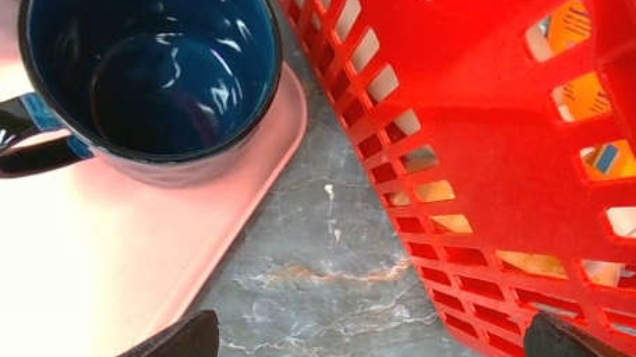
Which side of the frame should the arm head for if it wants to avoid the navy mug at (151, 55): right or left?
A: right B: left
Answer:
A
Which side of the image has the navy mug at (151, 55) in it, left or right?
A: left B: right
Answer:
A
